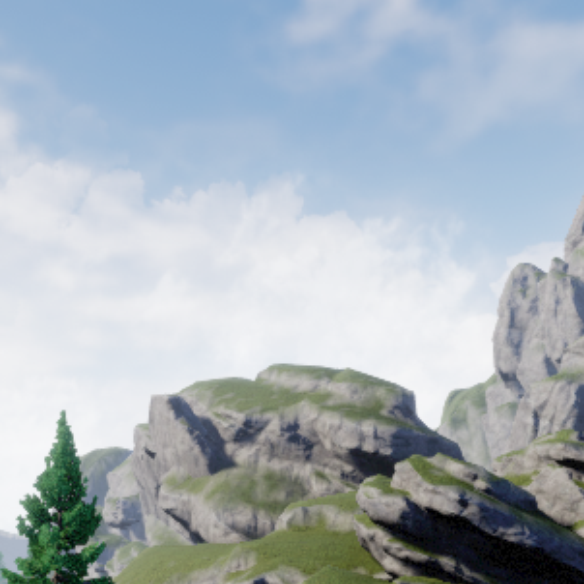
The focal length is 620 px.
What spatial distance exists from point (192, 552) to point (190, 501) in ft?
45.6

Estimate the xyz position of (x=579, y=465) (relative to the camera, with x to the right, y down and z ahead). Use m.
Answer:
(25.79, 16.37, 56.42)

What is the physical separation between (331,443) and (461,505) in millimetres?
28898

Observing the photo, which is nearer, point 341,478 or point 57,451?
point 57,451

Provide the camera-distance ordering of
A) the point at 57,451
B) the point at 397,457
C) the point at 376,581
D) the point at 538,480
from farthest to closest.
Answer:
the point at 397,457
the point at 538,480
the point at 376,581
the point at 57,451

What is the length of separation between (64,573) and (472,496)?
32965 mm

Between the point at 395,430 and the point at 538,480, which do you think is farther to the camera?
the point at 395,430

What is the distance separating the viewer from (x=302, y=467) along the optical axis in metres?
74.4

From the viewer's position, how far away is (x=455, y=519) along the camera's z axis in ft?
152

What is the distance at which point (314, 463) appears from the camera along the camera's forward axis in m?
74.7

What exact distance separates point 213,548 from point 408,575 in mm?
23438

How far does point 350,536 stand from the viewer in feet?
185

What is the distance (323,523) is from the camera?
60266mm

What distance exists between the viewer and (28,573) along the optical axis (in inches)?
912

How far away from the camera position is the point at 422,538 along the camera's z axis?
47.7 meters

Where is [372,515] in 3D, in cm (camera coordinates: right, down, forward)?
(653, 1871, 4874)

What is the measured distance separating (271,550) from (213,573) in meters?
5.80

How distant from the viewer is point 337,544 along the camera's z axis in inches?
2132

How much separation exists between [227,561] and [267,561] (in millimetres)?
4370

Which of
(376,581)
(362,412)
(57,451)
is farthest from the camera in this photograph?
(362,412)

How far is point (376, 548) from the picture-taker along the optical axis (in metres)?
49.1

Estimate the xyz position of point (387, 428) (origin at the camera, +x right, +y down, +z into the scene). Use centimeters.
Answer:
(1095, 1663, 7124)
